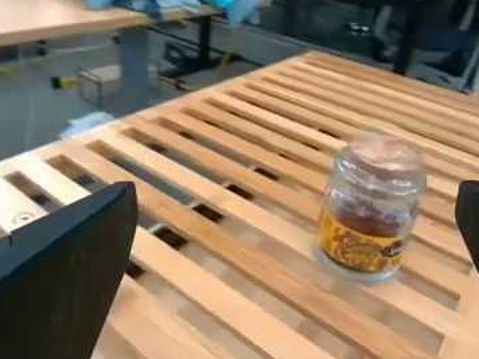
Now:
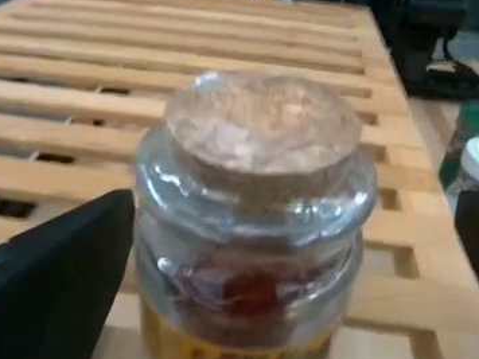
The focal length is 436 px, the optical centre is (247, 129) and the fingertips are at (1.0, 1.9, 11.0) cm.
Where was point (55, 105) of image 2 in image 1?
[296, 133]
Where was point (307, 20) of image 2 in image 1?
out of view
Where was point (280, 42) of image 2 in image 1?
[453, 129]
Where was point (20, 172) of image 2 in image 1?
[275, 161]
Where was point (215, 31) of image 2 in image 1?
[408, 111]
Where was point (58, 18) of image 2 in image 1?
[305, 79]
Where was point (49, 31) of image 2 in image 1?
[297, 87]
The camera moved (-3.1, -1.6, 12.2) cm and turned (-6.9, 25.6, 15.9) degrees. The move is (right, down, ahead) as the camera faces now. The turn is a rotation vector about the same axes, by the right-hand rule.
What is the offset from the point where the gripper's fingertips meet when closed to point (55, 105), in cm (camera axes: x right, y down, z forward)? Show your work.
Same point in image 1: (296, 133)
Lens distortion: small
With the camera's turn undone = (296, 133) rotated by (6.9, -25.6, -15.9) degrees = (89, 93)
Parallax in x = 89 - 55 = 34 px
Pixels from centre = 89 - 247 = -158 px
Depth = (focal length × move right - pixels from centre × move ahead) / parallax = (436 × (-3.1) - (-158) × 12.2) / 34 = (-1351.6 - (-1927.6)) / 34 = 576 / 34 = 16.9 cm
Right of the camera = (x - centre x) × depth / focal length = (55 - 247) × 16.9 / 436 = -7.4 cm
Down from the camera = (y - centre y) × depth / focal length = (105 - 129) × 16.9 / 436 = -0.9 cm
Offset = (right, down, depth) - fingertips = (-7.4, -0.9, 16.9) - (1.0, 1.9, 11.0) = (-8.4, -2.8, 5.9) cm
Would closing now pinch that exact spot? no
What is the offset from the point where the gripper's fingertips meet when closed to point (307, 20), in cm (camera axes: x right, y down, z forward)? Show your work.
Same point in image 1: out of view, so can't triangulate
Depth ≈ 31.0 cm
Right of the camera = (x - centre x) × depth / focal length = (307 - 247) × 31.0 / 436 = 4.3 cm
Down from the camera = (y - centre y) × depth / focal length = (20 - 129) × 31.0 / 436 = -7.8 cm
Offset = (right, down, depth) - fingertips = (4.3, -7.8, 31.0) - (1.0, 1.9, 11.0) = (3.3, -9.7, 20.0) cm
Would closing now pinch that exact spot? no
